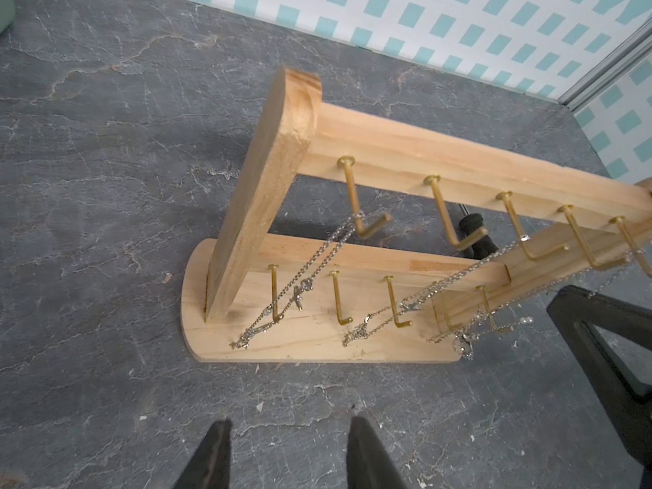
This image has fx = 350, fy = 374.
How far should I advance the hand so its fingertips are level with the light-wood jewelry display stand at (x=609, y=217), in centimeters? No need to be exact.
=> 11
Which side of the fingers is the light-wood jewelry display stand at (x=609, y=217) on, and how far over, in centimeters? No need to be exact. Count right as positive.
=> +17
